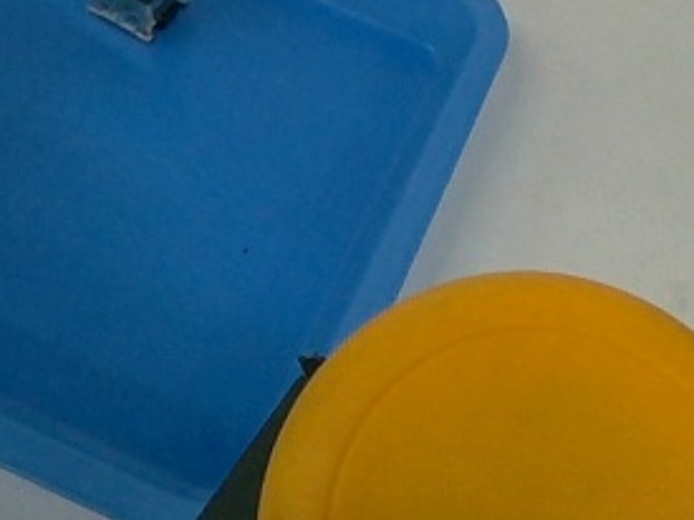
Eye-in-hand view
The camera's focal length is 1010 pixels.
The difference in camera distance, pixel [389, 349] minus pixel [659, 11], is -39.5 centimeters.
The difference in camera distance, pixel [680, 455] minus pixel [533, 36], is -37.8 centimeters.
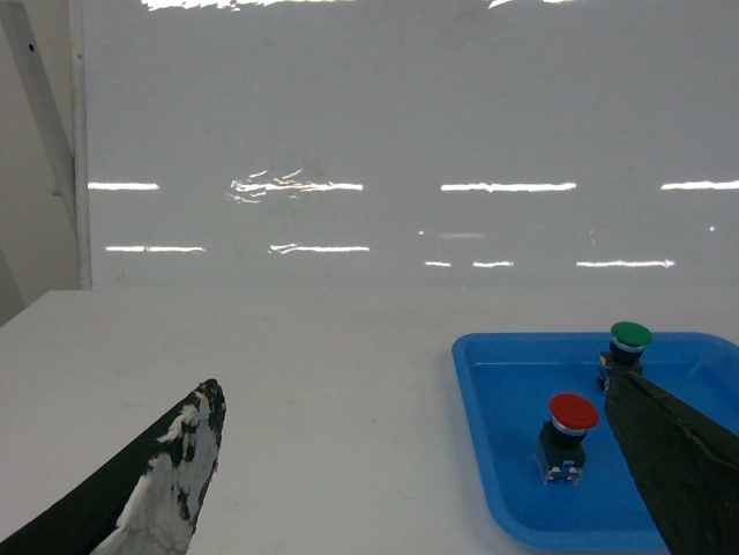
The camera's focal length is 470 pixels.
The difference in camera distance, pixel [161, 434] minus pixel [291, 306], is -58.1 centimeters.
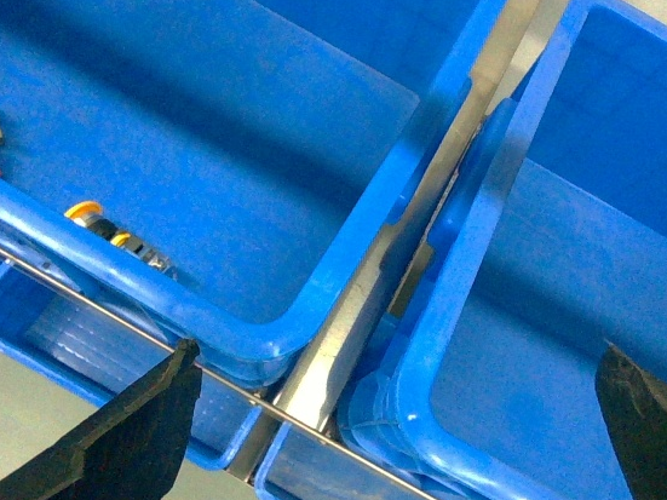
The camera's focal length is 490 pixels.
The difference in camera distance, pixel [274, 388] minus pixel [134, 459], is 24.4 centimeters.
